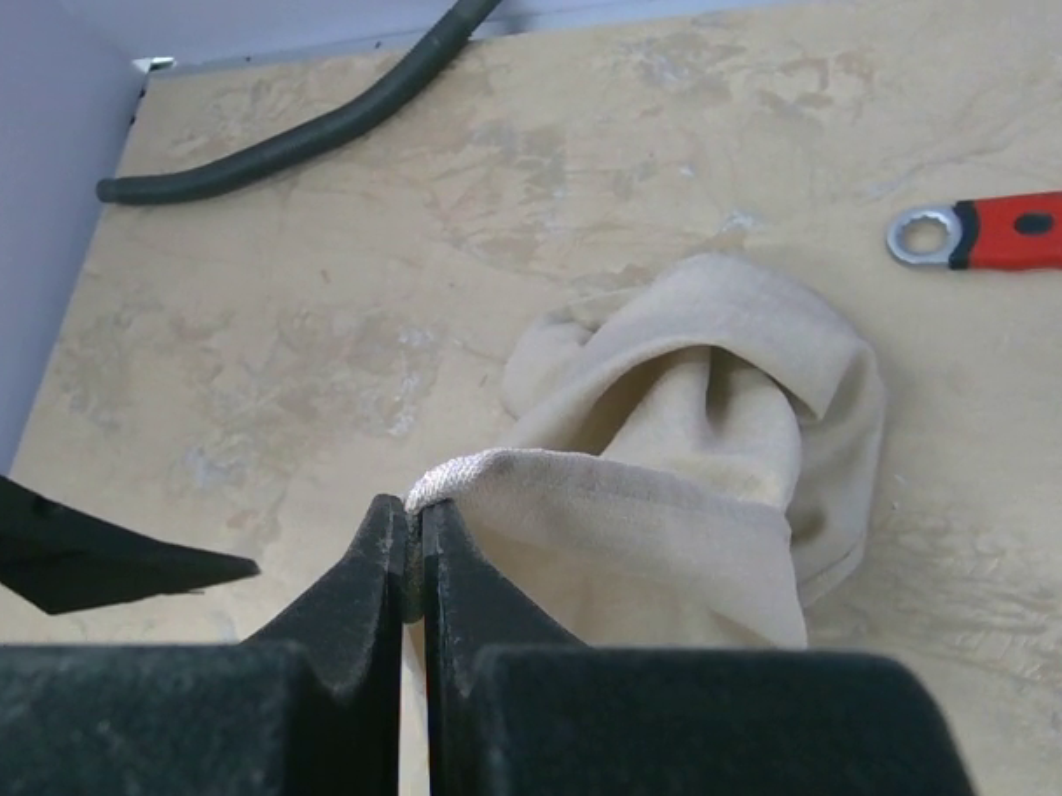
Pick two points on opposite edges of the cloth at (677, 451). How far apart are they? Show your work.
True span: about 19.8 cm
Endpoints: (521, 338), (847, 574)
Span in the image = sqrt((847 - 521)^2 + (574 - 338)^2) = 402 px
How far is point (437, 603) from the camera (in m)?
0.093
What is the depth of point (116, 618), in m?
0.555
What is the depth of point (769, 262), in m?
0.401
